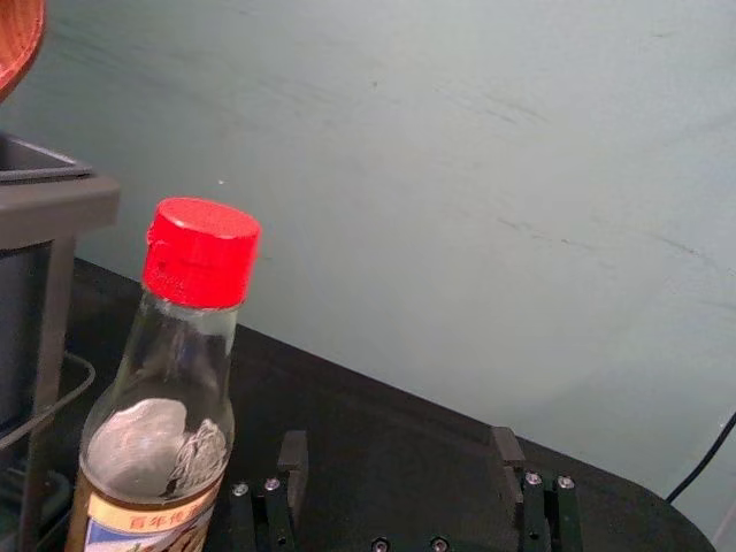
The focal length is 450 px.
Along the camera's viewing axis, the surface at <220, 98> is 64.8 cm out.
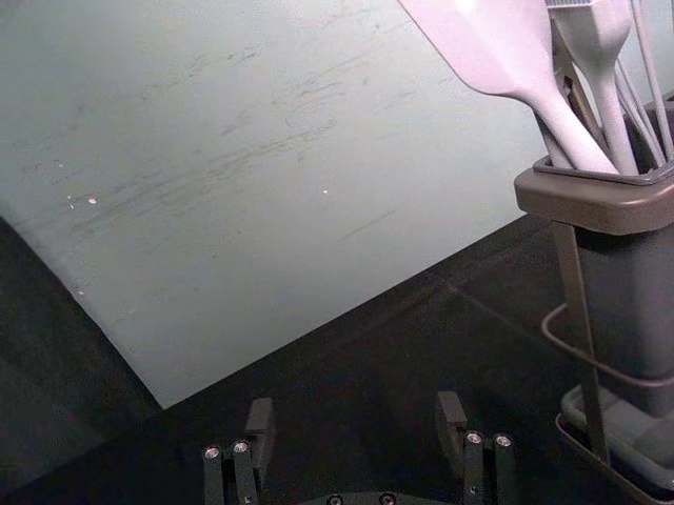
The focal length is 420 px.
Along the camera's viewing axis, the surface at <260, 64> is 60.7 cm out.
